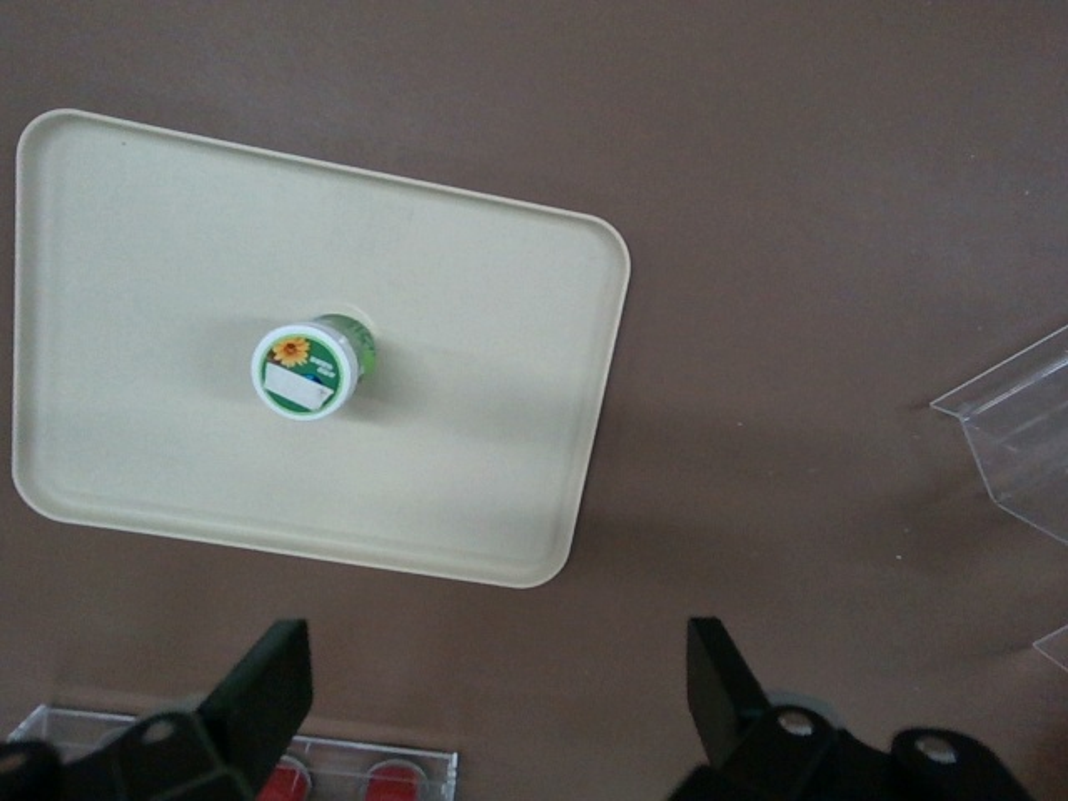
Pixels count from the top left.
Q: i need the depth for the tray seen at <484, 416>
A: 45.1 centimetres
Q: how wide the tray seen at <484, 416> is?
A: 27.3 centimetres
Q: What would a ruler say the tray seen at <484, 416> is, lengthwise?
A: 38.9 centimetres
